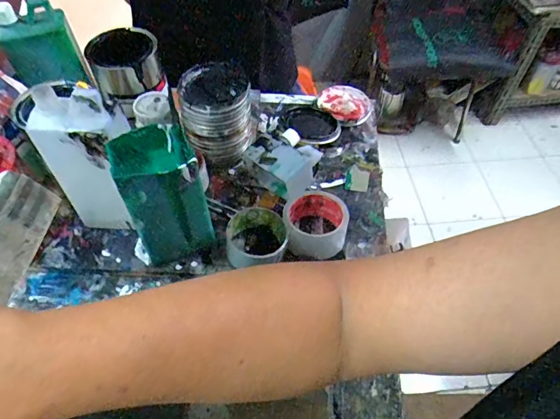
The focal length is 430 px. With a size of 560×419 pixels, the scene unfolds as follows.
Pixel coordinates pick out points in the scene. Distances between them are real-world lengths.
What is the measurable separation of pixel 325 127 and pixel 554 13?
148.5cm

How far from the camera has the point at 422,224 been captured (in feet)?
5.551

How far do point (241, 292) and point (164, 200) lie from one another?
0.815 ft

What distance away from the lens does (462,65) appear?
1.931 m

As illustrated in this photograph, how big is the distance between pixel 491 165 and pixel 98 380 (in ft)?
6.825

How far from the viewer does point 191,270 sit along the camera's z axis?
59.5cm

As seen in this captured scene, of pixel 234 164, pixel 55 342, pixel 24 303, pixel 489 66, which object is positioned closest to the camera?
pixel 55 342

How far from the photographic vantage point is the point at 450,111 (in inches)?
95.66

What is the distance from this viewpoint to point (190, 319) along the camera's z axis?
23.9 centimetres

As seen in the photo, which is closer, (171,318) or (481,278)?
(171,318)

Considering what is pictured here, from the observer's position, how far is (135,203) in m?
0.480

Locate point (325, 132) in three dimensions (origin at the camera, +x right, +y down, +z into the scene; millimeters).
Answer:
(82, -139, 771)

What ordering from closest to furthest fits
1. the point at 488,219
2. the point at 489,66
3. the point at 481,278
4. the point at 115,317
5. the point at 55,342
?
the point at 55,342 → the point at 115,317 → the point at 481,278 → the point at 488,219 → the point at 489,66

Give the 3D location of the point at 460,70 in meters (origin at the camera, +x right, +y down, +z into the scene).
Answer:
(0.840, -0.647, 1.980)

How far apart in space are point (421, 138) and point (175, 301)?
187.9 cm

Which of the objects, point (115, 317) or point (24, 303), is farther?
point (24, 303)

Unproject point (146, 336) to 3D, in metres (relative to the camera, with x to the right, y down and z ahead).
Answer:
(-0.069, 0.066, 0.220)

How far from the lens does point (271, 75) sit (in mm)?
996

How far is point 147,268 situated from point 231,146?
0.722 ft

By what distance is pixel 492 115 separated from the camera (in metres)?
2.112

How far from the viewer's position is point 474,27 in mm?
1707

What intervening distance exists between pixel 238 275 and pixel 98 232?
0.398 m

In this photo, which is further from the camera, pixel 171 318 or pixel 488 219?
pixel 488 219
